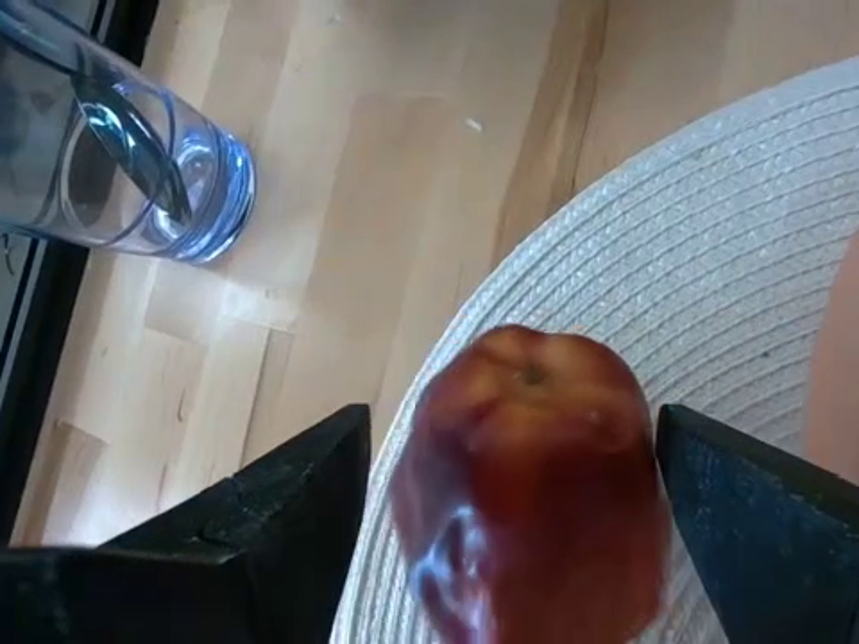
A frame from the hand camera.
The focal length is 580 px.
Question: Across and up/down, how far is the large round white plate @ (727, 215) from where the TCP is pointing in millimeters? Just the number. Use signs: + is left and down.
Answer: (-64, -30)

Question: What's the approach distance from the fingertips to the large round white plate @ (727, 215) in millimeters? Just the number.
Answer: 66

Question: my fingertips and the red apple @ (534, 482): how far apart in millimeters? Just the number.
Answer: 15

